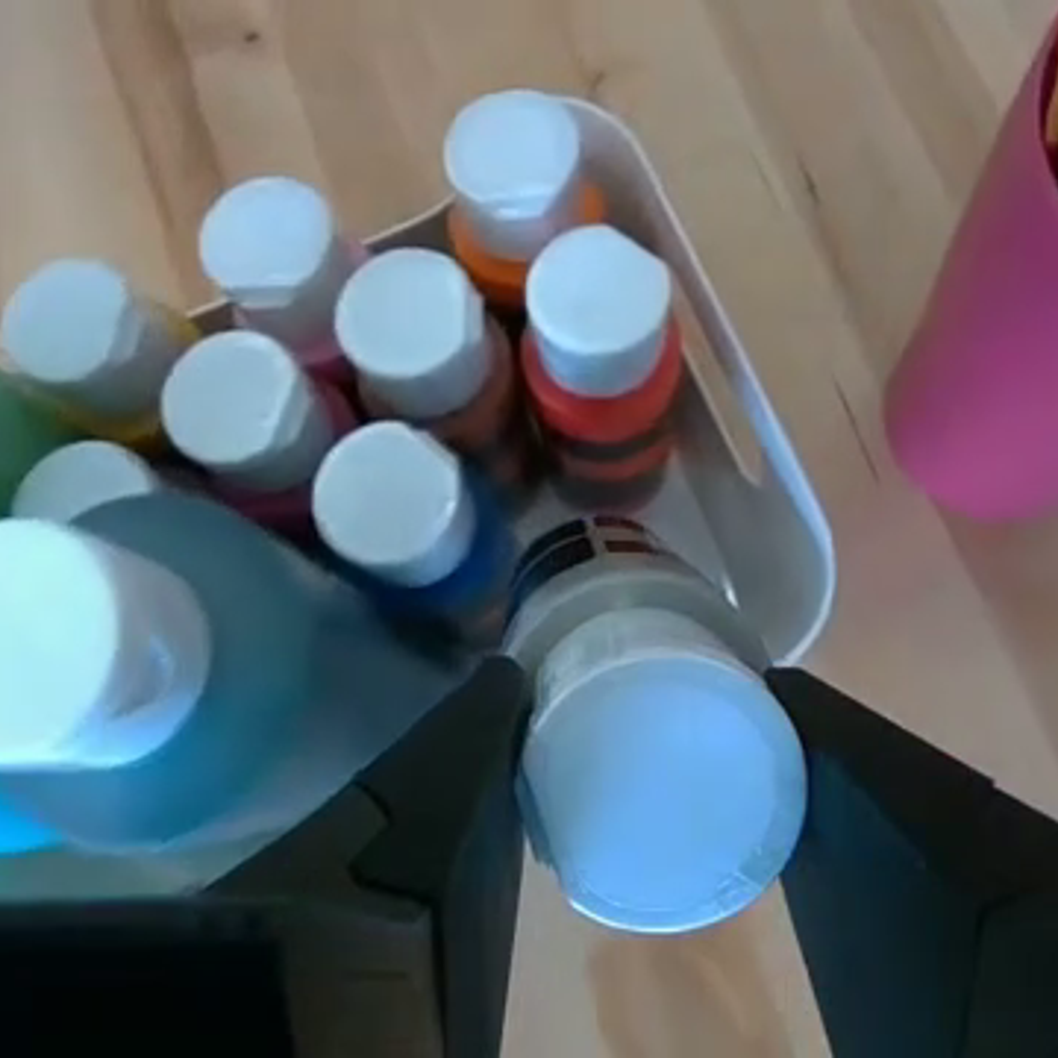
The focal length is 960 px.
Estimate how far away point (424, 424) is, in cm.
18.9
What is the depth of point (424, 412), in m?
0.186
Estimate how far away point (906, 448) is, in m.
0.257
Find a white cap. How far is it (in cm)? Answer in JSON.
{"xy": [51, 665], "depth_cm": 10.1}
